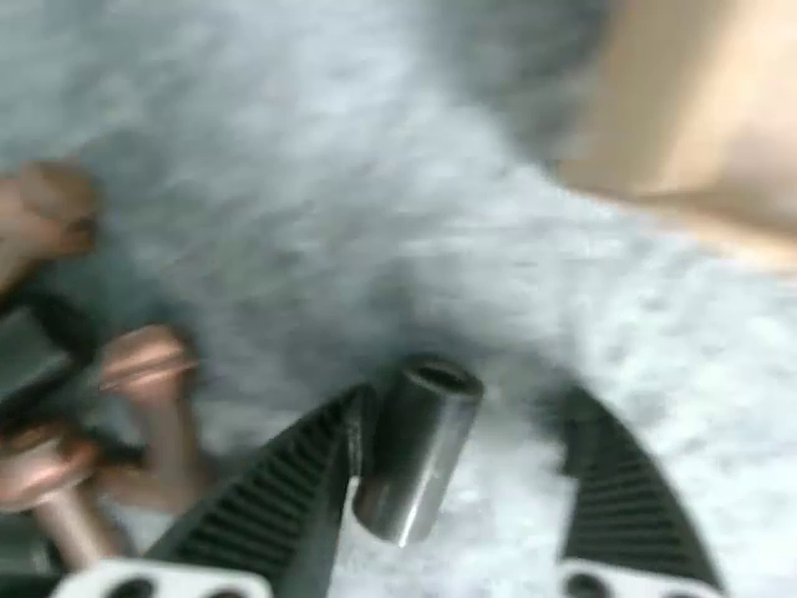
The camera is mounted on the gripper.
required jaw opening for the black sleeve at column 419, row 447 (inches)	0.7
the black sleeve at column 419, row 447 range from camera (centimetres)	11.1
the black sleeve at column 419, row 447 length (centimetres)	3.8
